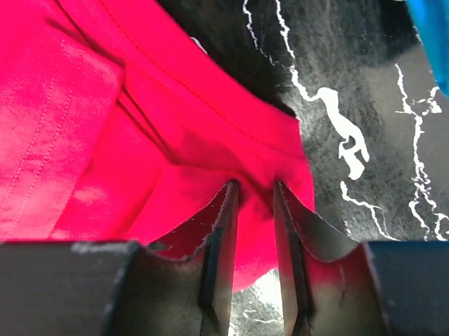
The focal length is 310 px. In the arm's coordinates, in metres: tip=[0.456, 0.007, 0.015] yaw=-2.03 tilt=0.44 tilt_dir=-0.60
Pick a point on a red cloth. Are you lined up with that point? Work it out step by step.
Red cloth: at (126, 128)
Going straight down, the gripper lands at: (254, 188)
Offset right in the image: about -0.054 m
Offset up in the image: about 0.034 m
Image right, in the arm's axes = (cos(yaw), sin(yaw)) = (cos(-2.03), sin(-2.03)) = (-0.443, -0.896)
Image up, in the arm's axes = (-sin(yaw), cos(yaw)) = (0.896, -0.443)
Move = offset right * image right + offset up * image up = -0.054 * (-0.443, -0.896) + 0.034 * (0.896, -0.443) = (0.054, 0.033) m
Goal = tip + move = (0.456, 0.007) + (0.054, 0.033) = (0.510, 0.040) m
Length of the move = sqrt(0.054^2 + 0.033^2) = 0.063 m
Lined up (within 0.02 m)? 0.063 >= 0.02, so no
